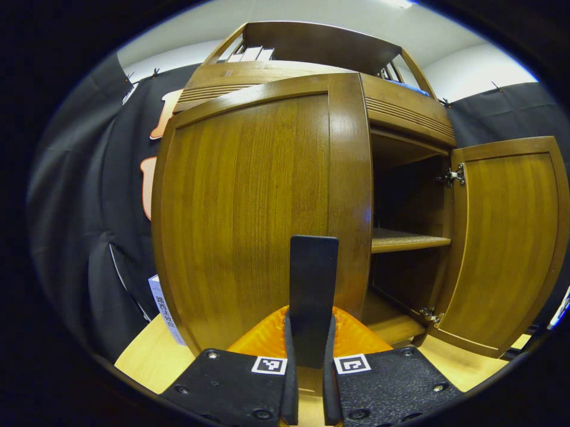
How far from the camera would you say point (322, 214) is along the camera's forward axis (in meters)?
0.158

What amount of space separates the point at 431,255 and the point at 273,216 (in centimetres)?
40.6

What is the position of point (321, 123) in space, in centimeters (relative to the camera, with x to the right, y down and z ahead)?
(3.2, -9.6, 15.6)

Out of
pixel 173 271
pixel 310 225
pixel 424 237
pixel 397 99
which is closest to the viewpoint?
pixel 310 225

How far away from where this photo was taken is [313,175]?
0.160 metres

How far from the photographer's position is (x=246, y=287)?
18.2cm

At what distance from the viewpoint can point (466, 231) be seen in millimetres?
236

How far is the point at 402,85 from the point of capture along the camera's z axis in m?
0.285

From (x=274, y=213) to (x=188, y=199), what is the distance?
0.117m

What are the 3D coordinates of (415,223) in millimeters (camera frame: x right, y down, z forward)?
(340, 28, 410)

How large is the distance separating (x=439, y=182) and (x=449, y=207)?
0.071 metres

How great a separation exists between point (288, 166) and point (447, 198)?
364 millimetres

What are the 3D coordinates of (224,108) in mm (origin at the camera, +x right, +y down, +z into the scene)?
(-78, -144, 190)

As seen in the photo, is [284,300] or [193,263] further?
[193,263]

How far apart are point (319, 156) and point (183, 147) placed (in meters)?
0.184

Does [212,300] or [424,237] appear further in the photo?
[424,237]

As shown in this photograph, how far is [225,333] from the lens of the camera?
0.655 ft

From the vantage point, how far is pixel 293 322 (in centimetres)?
11.5

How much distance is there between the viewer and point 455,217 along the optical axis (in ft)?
0.885

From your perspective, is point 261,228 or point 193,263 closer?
point 261,228

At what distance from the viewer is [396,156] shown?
15.65 inches

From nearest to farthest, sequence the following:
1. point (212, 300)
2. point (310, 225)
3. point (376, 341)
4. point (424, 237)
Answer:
point (376, 341) < point (310, 225) < point (212, 300) < point (424, 237)

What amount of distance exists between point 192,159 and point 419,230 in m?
0.507
